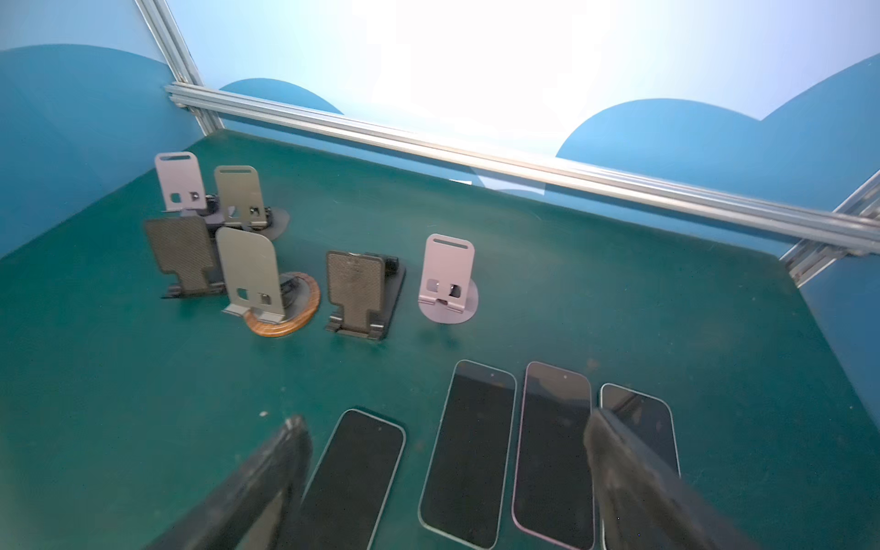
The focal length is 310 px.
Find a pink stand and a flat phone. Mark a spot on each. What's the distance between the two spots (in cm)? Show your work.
Pink stand: at (447, 281), depth ~ 36.9 cm
Flat phone: at (469, 447), depth ~ 30.6 cm
Offset across the image ~ 15.1 cm
Depth offset = 36.9 - 30.6 = 6.3 cm
Distance = sqrt(offset across the image**2 + depth offset**2) = sqrt(15.1**2 + 6.3**2) = 16.4 cm
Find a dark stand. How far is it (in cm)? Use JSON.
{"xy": [356, 292], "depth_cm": 35.5}
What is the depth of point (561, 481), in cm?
29.0
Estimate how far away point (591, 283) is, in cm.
45.3
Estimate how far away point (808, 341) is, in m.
0.40
